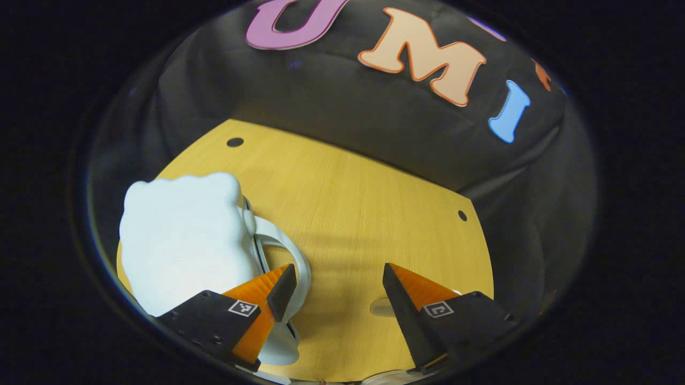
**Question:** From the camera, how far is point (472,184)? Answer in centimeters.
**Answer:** 56.3 cm

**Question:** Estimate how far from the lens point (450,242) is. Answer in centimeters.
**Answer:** 44.6 cm

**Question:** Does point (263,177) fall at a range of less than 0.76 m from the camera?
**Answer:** yes

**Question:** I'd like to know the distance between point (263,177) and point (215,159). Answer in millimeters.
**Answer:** 188 mm

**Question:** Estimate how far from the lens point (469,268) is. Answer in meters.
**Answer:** 0.397 m

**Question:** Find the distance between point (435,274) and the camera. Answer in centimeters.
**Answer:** 35.6 cm

